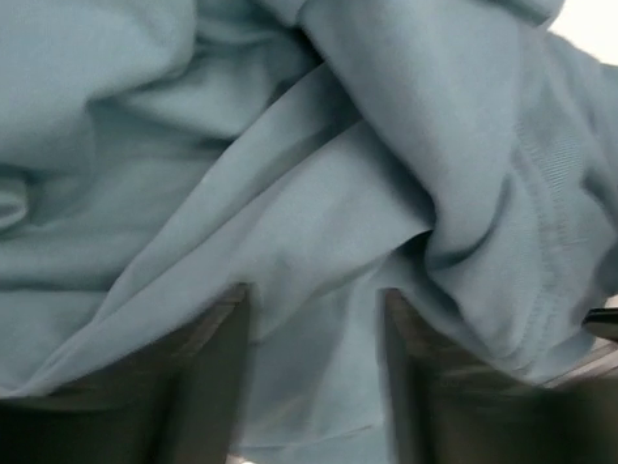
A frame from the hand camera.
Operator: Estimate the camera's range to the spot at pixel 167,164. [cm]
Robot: 18.3 cm.
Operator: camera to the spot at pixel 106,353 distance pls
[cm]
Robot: 14.1 cm.
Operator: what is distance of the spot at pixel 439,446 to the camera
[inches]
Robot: 2.5 in.
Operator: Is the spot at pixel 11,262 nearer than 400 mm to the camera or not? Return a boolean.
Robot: True
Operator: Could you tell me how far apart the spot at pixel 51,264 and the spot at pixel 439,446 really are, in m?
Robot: 0.151 m.
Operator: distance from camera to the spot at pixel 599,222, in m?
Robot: 0.185 m.
